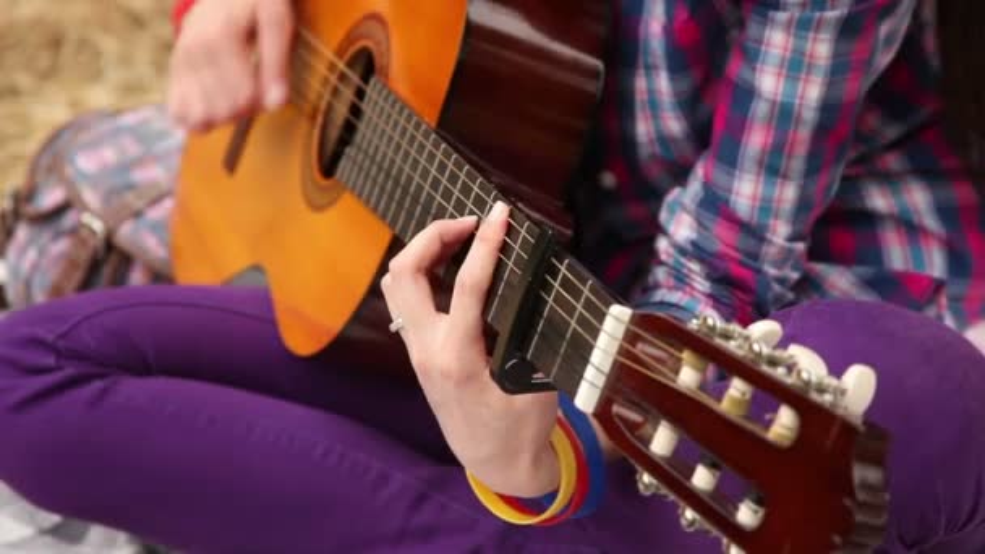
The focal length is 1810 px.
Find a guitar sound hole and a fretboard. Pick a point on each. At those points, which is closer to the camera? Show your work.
Guitar sound hole: pixel (344, 110), depth ≈ 114.0 cm
Fretboard: pixel (451, 193), depth ≈ 97.5 cm
Compare the depths: 97.5 < 114.0
Closer: fretboard
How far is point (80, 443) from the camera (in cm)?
111.3
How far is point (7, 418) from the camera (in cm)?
112.9
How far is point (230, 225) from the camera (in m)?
1.314
